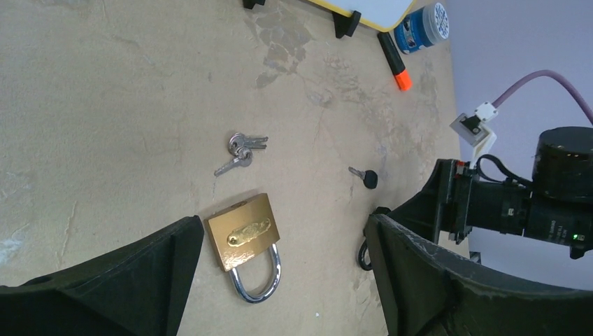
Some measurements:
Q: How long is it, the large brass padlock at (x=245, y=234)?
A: 101 millimetres
